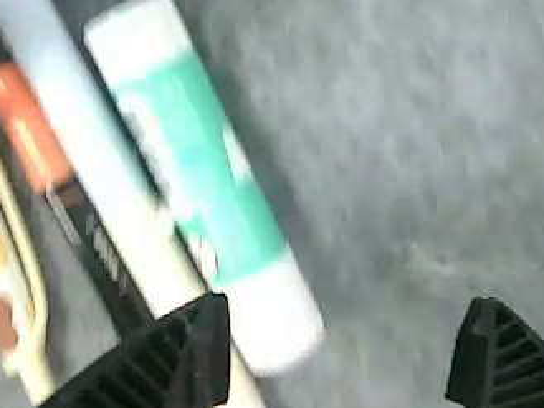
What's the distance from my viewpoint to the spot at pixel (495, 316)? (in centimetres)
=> approx. 12.3 centimetres
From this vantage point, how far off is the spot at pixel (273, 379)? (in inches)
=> approx. 7.5 inches
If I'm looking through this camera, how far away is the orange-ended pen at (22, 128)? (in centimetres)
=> approx. 16.9 centimetres
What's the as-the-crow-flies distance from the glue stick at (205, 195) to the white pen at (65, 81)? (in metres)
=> approx. 0.040 metres
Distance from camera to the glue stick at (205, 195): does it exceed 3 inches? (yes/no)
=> yes
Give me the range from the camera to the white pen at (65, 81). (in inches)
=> approx. 6.5 inches
